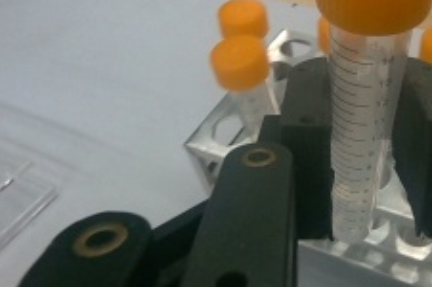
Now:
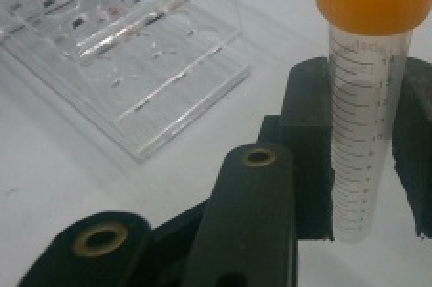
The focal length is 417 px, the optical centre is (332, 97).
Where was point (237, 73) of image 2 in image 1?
[41, 198]
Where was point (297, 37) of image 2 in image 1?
[107, 148]
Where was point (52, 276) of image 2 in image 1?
on the gripper
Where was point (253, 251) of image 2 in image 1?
on the gripper
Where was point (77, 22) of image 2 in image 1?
out of view
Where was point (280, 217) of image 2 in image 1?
on the gripper
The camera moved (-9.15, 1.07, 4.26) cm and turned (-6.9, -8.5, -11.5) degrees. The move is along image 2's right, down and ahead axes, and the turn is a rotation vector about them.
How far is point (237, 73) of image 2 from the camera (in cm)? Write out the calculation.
In image 1: (41, 198)
Lens distortion: small
With the camera's turn undone = (41, 198) rotated by (6.9, 8.5, 11.5) degrees = (120, 92)
Parallax in x = 120 - 237 = -117 px
Pixels from centre = 120 - 332 = -212 px
Depth = (focal length * move right - pixels from centre * move ahead) / parallax = (417 * (-9.15) - (-212) * 4.26) / (-117) = (-3815.55 - (-903.12)) / (-117) = -2912.43 / (-117) = 24.9 cm
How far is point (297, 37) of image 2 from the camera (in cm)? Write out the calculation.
In image 1: (107, 148)
Lens distortion: small
With the camera's turn undone = (107, 148) rotated by (6.9, 8.5, 11.5) degrees = (181, 59)
Parallax in x = 181 - 297 = -116 px
Pixels from centre = 181 - 332 = -151 px
Depth = (focal length * move right - pixels from centre * move ahead) / parallax = (417 * (-9.15) - (-151) * 4.26) / (-116) = (-3815.55 - (-643.26)) / (-116) = -3172.29 / (-116) = 27.3 cm
